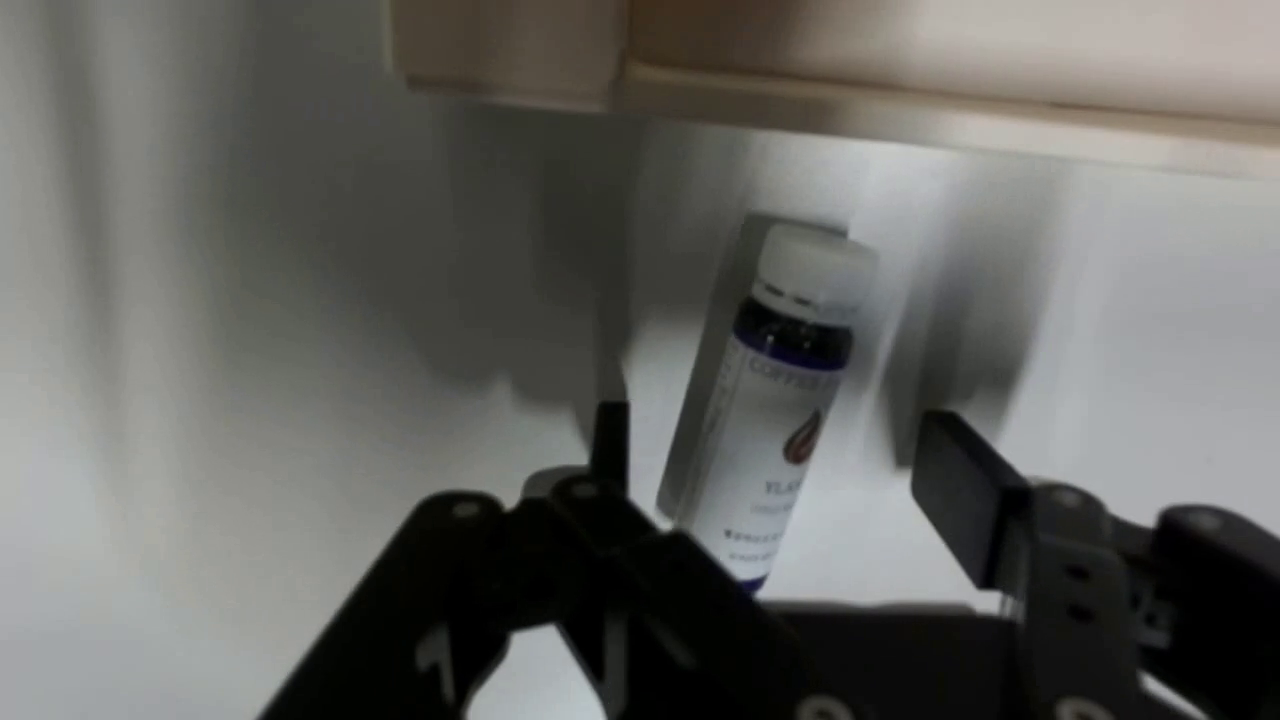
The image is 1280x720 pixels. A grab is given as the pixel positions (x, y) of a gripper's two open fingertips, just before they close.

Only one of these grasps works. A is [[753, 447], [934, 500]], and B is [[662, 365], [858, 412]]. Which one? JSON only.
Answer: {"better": "B", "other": "finger_hits_object"}

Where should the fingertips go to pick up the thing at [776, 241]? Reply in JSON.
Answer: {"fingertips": [[659, 373], [859, 420]]}

